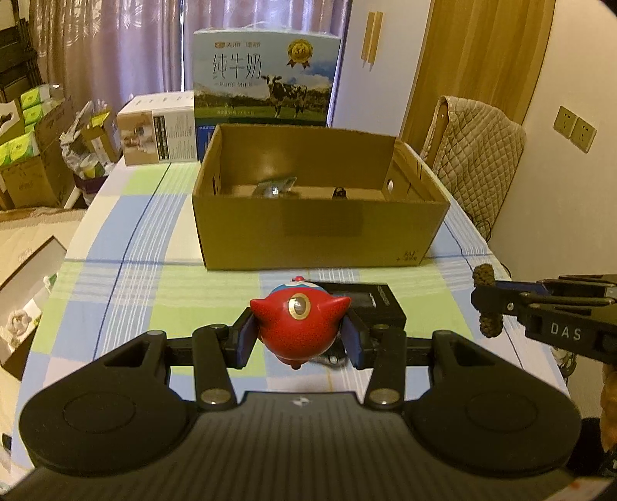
Estimate the distance from the camera to the red toy at x=299, y=319. Report lengths in millimetres. Format: JSON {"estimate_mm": 134}
Could you tell me the width of the red toy at x=299, y=319? Report lengths in millimetres. Format: JSON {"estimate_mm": 45}
